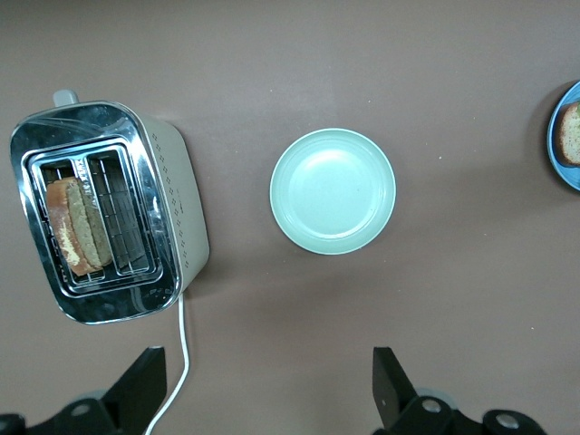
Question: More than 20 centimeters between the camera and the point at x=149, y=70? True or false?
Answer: true

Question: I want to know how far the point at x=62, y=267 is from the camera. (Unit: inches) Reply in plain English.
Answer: The distance from the camera to the point at x=62, y=267 is 15 inches.

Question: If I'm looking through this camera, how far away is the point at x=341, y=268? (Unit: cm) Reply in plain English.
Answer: From the viewpoint of this photo, the point at x=341, y=268 is 60 centimeters away.

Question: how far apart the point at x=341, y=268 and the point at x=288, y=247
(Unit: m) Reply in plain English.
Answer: The distance from the point at x=341, y=268 to the point at x=288, y=247 is 0.10 meters.

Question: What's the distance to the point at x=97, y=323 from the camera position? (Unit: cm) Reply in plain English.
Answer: The point at x=97, y=323 appears at a camera distance of 41 centimeters.

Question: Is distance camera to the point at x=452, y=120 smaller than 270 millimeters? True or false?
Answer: false

